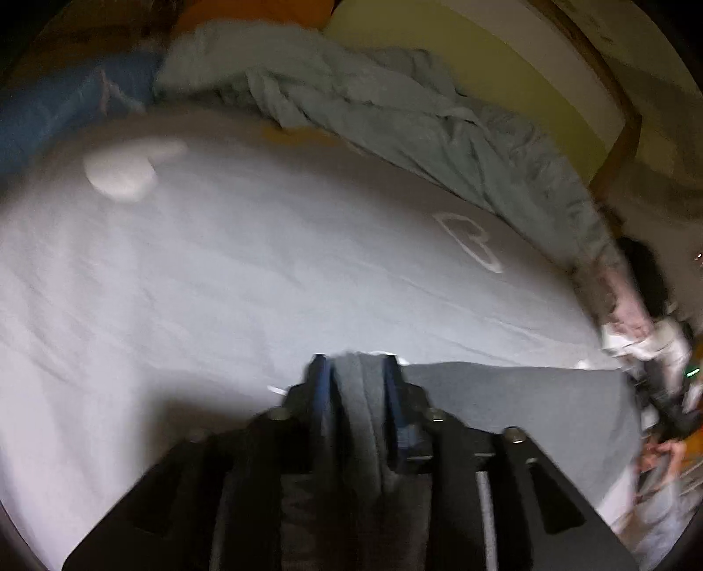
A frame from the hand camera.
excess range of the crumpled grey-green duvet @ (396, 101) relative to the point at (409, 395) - 352 mm
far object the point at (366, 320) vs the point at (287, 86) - The point at (287, 86)
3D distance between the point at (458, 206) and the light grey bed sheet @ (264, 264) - 392 mm
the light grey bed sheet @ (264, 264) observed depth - 159 mm
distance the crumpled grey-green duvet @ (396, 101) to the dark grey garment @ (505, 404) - 551 mm
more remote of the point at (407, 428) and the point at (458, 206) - The point at (458, 206)
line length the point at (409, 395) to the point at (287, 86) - 494 mm
